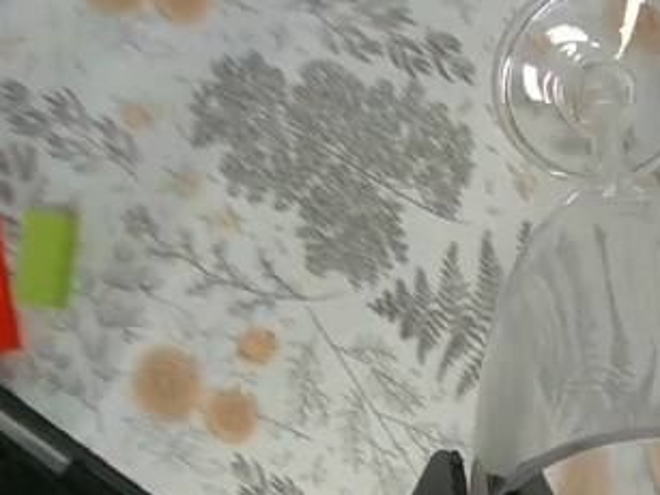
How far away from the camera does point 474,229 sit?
453 millimetres

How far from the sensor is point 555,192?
1.447ft

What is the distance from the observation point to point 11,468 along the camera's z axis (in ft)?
1.70

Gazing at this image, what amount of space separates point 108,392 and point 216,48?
19.0 centimetres

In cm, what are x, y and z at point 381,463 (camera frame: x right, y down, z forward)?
(2.6, 10.8, 45.9)

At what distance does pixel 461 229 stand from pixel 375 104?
3.03 inches

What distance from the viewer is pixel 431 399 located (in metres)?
0.45

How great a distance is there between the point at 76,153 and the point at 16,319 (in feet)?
0.32

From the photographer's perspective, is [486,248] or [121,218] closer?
[486,248]

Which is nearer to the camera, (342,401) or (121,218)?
(342,401)

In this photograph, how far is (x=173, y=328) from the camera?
1.663 ft

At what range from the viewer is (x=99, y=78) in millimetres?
535

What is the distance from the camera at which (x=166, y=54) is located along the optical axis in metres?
0.52

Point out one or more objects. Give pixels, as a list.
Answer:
- wine glass (646, 366)

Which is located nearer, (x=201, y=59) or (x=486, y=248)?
(x=486, y=248)

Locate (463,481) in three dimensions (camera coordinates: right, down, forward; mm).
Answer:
(18, 31, 122)

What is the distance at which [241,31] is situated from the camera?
50.7 cm

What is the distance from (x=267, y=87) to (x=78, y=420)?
20.5 cm
